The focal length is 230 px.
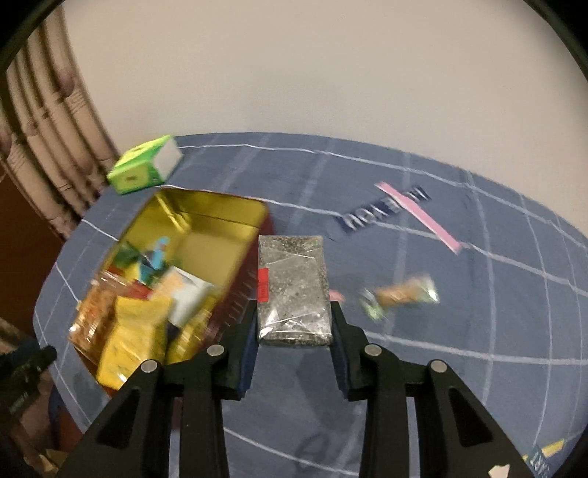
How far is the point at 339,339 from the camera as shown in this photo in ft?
0.280

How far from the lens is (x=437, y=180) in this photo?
0.904 ft

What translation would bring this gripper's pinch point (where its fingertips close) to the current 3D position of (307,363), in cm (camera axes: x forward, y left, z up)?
(4.4, -1.1, -5.8)

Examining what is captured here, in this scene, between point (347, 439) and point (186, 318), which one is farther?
point (186, 318)

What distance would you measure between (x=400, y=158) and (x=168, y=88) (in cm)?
51.9

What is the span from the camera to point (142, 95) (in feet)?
1.299

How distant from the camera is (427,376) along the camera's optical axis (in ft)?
0.199

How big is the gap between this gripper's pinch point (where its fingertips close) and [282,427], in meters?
0.108

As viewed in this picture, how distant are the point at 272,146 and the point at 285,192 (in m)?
0.131

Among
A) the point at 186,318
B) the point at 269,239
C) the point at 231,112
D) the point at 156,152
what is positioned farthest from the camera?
the point at 231,112

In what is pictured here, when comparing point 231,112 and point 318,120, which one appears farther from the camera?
point 231,112

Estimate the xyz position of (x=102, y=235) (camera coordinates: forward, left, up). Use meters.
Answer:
(0.305, 0.349, 0.027)

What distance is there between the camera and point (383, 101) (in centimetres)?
27.4

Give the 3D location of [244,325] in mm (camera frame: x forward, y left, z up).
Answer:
(92, 21, -33)

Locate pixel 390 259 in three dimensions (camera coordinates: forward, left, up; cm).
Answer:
(21.7, -10.0, -0.9)

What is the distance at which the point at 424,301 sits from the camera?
186 mm

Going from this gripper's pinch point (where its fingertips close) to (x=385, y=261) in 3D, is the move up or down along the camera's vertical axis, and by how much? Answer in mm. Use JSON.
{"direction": "up", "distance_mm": 25}

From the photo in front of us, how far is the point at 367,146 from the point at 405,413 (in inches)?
14.84

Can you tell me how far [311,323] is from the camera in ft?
0.318

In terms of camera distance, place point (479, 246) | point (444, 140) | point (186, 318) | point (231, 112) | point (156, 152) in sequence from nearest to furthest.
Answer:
point (186, 318) → point (479, 246) → point (444, 140) → point (156, 152) → point (231, 112)

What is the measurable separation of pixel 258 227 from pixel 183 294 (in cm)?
9.3

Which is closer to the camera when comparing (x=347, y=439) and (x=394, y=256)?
(x=347, y=439)

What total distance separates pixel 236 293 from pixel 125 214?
307 millimetres

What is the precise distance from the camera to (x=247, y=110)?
0.373 meters

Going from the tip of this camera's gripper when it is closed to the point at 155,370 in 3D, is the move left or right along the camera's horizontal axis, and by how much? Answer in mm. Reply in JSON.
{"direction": "left", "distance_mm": 49}

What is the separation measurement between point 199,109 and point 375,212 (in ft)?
1.414

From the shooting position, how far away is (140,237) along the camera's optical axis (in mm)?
248
